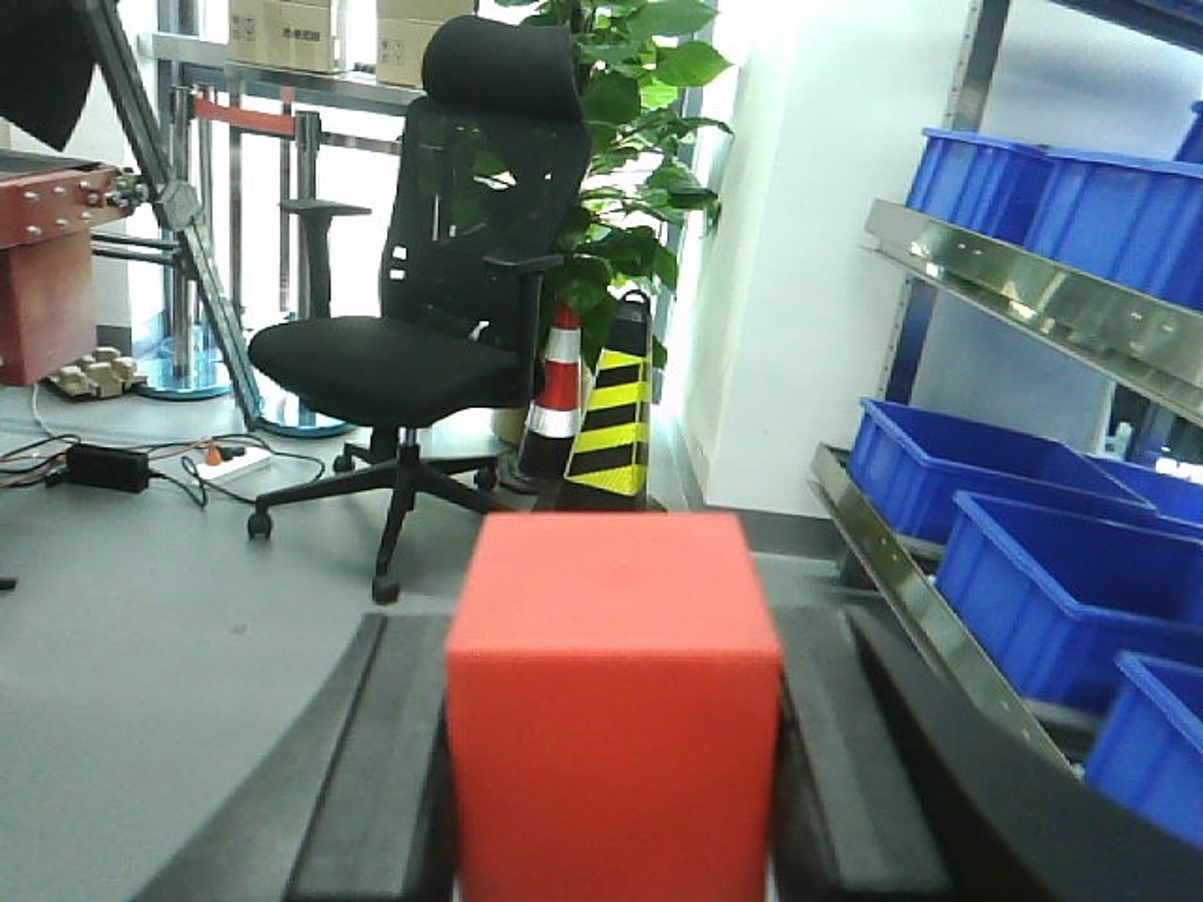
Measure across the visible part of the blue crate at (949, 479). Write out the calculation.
Actual span ≈ 46.5 cm
Endpoints: (850, 457), (1098, 514)
Span in pixels = √((1098 - 850)² + (514 - 457)²) = 254 px
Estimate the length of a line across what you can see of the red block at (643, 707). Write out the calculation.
Actual span ≈ 3.0 cm
Endpoints: (448, 707), (777, 707)
Span in pixels = 777 - 448 = 329 px
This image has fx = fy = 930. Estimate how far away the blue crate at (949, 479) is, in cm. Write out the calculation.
Distance from the camera = focal length · actual span / span in pixels = 930 · 46.5 / 254 = 170.3 cm
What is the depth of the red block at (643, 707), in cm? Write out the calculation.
Distance from the camera = focal length · actual span / span in pixels = 930 · 3.0 / 329 = 8.5 cm
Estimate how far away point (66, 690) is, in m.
1.529
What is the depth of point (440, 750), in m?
0.082
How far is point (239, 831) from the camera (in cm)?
7.2
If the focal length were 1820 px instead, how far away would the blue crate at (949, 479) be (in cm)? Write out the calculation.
Distance from the camera = focal length · actual span / span in pixels = 1820 · 46.5 / 254 = 333.2 cm
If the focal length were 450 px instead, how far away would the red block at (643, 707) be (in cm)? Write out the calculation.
Distance from the camera = focal length · actual span / span in pixels = 450 · 3.0 / 329 = 4.1 cm
